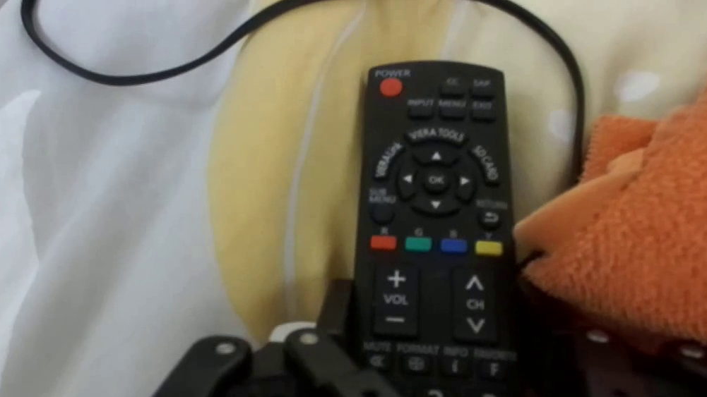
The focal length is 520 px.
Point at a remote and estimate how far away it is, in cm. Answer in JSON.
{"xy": [435, 254], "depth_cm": 15.0}
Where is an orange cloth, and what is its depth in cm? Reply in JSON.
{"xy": [657, 236], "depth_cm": 11.2}
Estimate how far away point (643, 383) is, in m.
0.099
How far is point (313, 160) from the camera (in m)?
0.174
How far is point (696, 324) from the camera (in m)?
0.108
